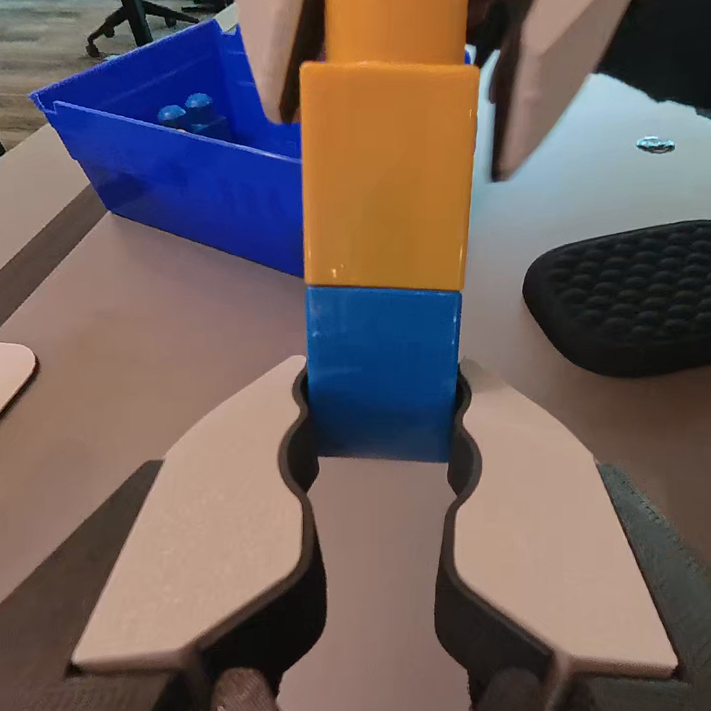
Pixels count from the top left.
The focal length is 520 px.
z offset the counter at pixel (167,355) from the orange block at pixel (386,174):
10.6 inches.
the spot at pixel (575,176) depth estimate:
19.4 inches.
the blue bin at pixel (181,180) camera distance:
16.2 inches.
